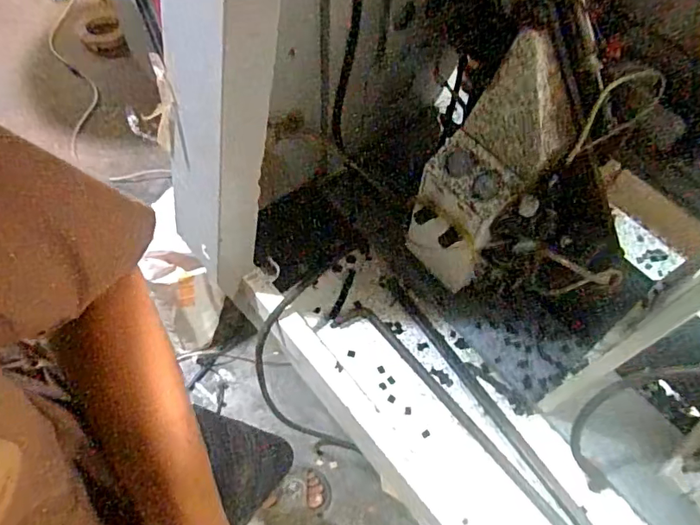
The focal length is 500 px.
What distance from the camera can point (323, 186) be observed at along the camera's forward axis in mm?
1163

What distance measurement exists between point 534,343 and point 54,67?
2.42 meters

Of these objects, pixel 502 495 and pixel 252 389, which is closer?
pixel 502 495

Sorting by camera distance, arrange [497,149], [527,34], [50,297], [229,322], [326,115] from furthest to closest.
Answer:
[229,322], [326,115], [497,149], [527,34], [50,297]

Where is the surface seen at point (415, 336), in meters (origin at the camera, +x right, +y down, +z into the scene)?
(0.137, 0.154, 1.052)

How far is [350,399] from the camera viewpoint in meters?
0.90

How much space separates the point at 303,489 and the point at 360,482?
17.0cm

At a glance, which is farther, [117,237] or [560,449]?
[560,449]

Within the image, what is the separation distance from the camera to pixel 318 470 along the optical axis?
1.46 m

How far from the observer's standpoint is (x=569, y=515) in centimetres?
86.7

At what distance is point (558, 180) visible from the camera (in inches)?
35.13

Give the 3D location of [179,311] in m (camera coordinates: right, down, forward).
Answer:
(-0.499, 0.143, 1.479)

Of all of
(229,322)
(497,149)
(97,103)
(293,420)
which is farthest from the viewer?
(97,103)

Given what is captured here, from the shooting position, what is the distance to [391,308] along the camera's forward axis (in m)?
1.07

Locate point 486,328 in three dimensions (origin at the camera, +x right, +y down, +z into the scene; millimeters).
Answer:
(283, 137, 1043)

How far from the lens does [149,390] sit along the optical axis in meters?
0.40

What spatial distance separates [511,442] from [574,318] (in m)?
0.28

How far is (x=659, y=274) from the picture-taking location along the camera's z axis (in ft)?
3.77

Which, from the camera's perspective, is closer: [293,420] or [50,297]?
[50,297]

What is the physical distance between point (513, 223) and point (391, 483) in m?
0.87

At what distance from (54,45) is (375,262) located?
2080mm

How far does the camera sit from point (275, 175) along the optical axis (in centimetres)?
113.5

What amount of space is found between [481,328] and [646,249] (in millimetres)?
455
